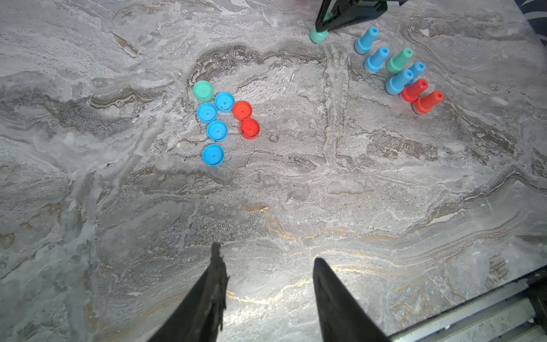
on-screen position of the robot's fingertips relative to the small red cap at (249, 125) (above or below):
Below.
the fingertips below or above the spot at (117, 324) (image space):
Above.
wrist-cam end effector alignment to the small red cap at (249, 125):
Left by 26 millimetres and up by 12 millimetres.
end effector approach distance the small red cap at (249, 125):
188 millimetres.
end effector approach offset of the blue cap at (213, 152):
159 millimetres.
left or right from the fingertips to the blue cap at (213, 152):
Left.
